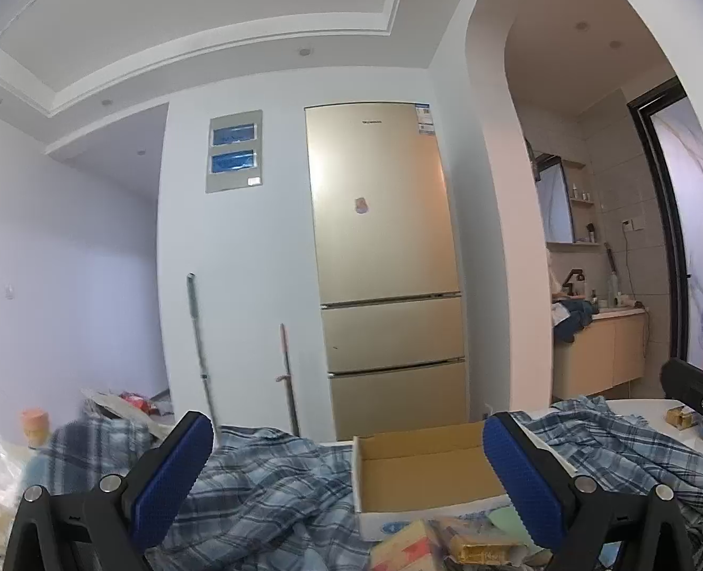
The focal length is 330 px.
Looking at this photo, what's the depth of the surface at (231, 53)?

~1.486 m

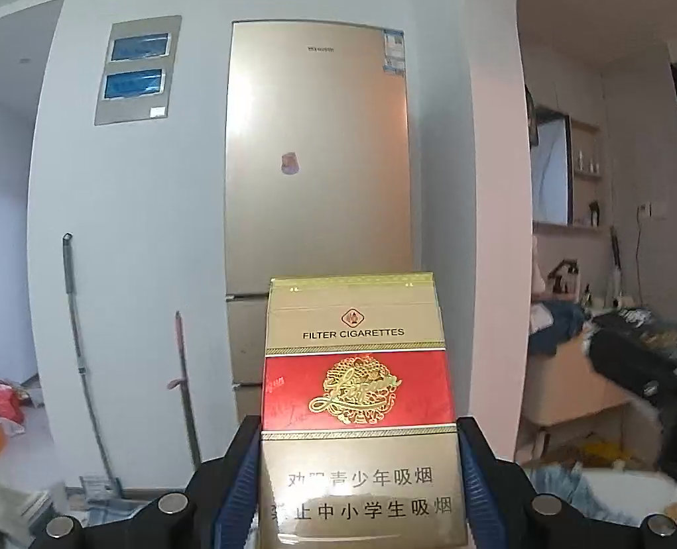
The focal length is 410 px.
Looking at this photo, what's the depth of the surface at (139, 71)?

~1.423 m

